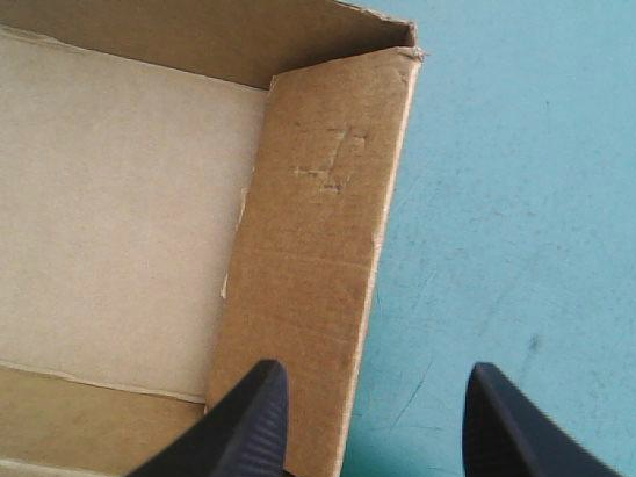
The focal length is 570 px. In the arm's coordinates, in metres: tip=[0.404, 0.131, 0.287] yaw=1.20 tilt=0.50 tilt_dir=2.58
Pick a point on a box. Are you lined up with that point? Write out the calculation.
Box: pixel (158, 273)
Where the gripper would land: (350, 372)
Error right in the image ≈ -0.095 m
Error up in the image ≈ 0.043 m
Image right, in the arm's axes = (cos(yaw), sin(yaw)) = (cos(1.20), sin(1.20)) = (0.362, 0.932)
Image up, in the arm's axes = (-sin(yaw), cos(yaw)) = (-0.932, 0.362)
Move = error right × image right + error up × image up = -0.095 × (0.362, 0.932) + 0.043 × (-0.932, 0.362) = (-0.074, -0.073) m
Goal = tip + move = (0.404, 0.131) + (-0.074, -0.073) = (0.330, 0.058) m
Length of the move = √((-0.074)² + (-0.073)²) = 0.104 m
Lined up (within 0.02 m)? 0.104 ≥ 0.02, so no
